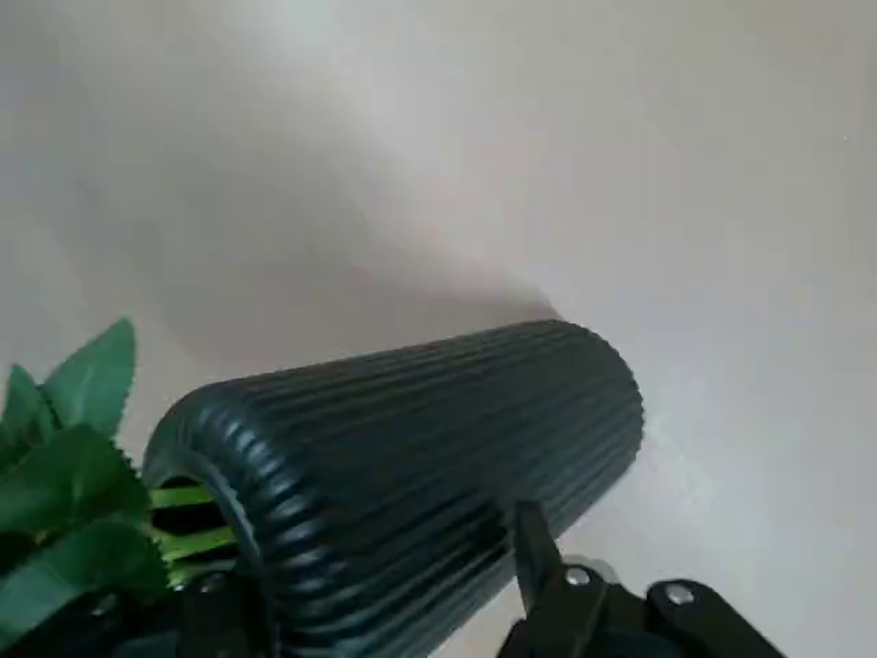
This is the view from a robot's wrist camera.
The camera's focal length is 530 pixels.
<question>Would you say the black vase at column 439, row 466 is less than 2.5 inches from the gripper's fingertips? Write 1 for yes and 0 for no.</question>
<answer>1</answer>
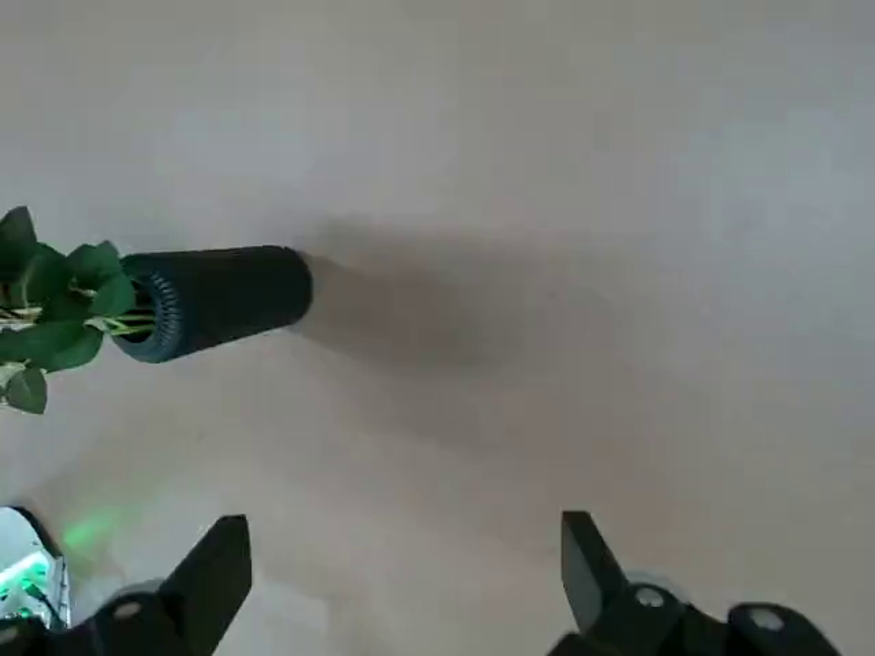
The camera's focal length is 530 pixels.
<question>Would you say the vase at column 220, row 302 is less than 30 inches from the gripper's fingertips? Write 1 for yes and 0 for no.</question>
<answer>1</answer>
